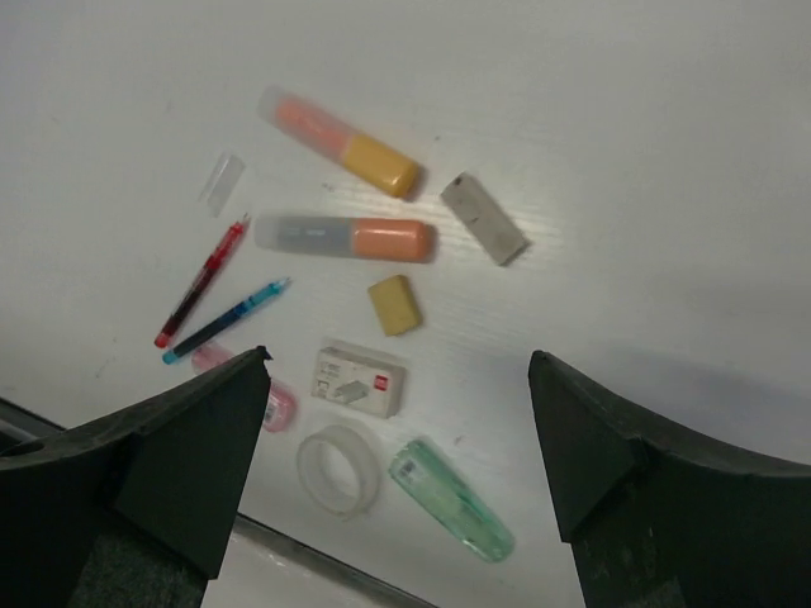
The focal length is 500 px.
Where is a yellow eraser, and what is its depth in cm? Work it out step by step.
Location: (393, 298)
Endpoints: (386, 280), (405, 331)
Apparent span = √((405 - 386)² + (331 - 280)²) = 54 px
Physical span ≈ 3.2 cm
Distance = focal length × physical span / apparent span = 500 × 3.2 / 54 = 29.6 cm
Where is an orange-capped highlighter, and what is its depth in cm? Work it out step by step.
Location: (359, 152)
Endpoints: (328, 157), (346, 125)
Apparent span = √((346 - 328)² + (157 - 125)²) = 37 px
Physical span ≈ 2.2 cm
Distance = focal length × physical span / apparent span = 500 × 2.2 / 37 = 29.7 cm
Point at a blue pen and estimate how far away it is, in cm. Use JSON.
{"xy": [274, 290], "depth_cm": 32.9}
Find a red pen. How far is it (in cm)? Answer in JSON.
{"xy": [229, 241], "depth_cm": 33.9}
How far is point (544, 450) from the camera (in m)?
0.133
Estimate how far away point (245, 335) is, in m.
0.344
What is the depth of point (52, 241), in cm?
40.1
